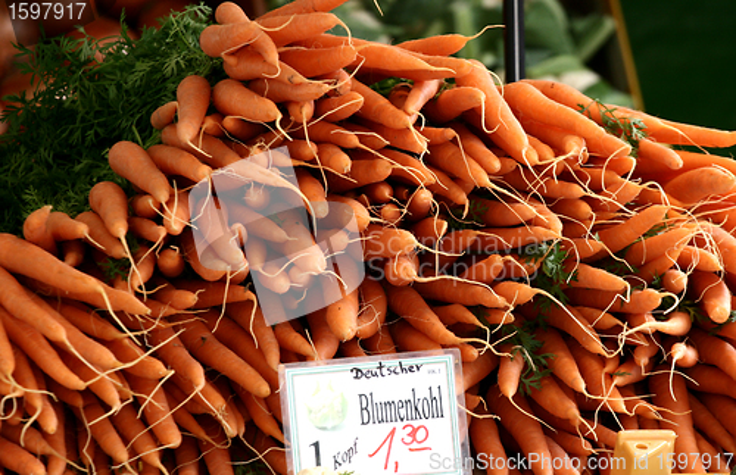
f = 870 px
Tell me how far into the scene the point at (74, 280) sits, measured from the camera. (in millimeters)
726 millimeters
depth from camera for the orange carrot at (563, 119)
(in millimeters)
859 millimeters
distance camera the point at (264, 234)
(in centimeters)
77.4 centimeters
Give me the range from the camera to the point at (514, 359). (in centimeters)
82.4 centimeters
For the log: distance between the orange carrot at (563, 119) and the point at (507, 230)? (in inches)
5.0 inches
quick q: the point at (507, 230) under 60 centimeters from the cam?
no
